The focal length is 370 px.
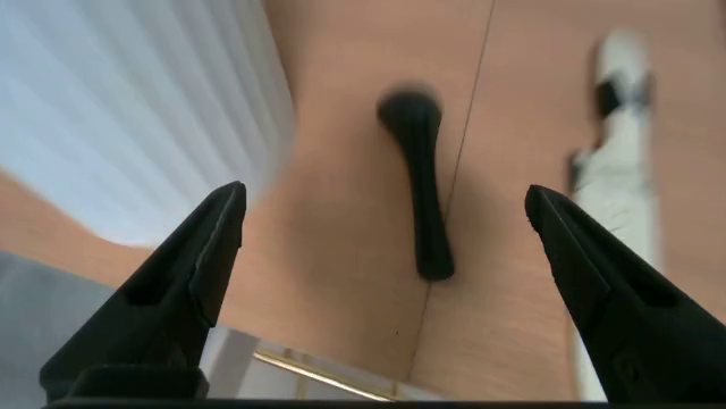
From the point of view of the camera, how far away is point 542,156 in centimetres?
27.6

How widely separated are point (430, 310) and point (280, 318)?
0.087 m

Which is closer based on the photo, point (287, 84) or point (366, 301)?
point (366, 301)

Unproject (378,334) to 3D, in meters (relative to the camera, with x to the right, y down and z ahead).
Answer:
(0.010, 0.074, 0.209)

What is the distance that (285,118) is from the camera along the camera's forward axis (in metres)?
0.278

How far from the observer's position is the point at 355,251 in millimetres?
235

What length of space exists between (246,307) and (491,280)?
0.482 feet

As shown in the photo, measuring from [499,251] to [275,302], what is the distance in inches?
5.58

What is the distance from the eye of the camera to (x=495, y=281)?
223mm

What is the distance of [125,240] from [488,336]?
23.7cm

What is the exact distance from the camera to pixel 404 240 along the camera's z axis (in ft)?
0.784

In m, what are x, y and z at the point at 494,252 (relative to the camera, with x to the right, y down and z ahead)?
(0.083, 0.031, 0.232)

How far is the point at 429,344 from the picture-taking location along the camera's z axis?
0.206m

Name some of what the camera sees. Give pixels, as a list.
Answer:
- white utensil (621,170)
- black utensil (419,194)

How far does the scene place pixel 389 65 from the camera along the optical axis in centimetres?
32.9

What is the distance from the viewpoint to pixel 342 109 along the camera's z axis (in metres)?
0.300
